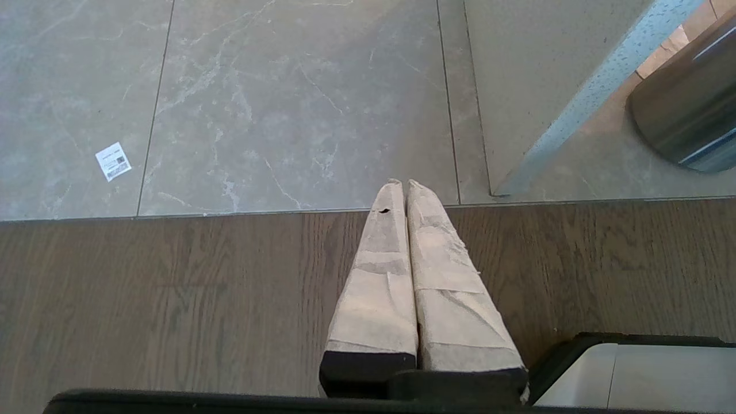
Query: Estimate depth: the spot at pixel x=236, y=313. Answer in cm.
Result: 66.1cm
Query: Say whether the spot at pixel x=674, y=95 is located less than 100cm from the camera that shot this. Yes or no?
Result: Yes
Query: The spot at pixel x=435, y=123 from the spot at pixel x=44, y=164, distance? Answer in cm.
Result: 80.3cm
